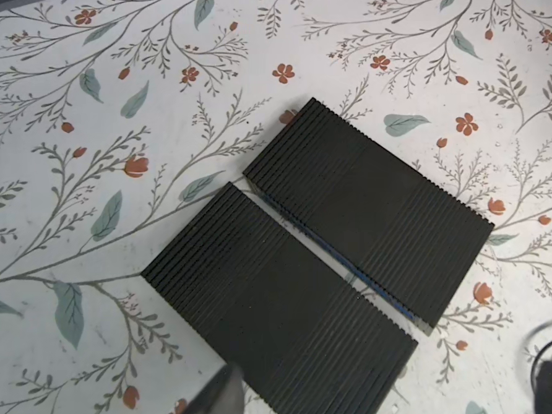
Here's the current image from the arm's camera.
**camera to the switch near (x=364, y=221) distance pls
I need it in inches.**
9.4 in

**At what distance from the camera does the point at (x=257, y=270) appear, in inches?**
9.6 in

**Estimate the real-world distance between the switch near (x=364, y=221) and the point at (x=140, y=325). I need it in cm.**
13.9 cm

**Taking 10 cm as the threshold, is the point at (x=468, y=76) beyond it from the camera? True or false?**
True

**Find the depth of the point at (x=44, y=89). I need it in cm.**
35.7 cm

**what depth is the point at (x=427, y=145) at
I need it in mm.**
272 mm

